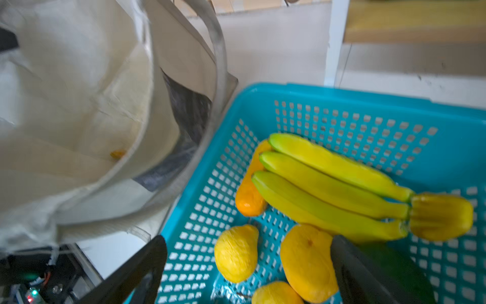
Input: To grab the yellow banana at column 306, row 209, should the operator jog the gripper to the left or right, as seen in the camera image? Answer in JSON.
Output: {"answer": "right"}
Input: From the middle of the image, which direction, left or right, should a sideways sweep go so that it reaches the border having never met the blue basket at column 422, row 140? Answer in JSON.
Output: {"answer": "left"}
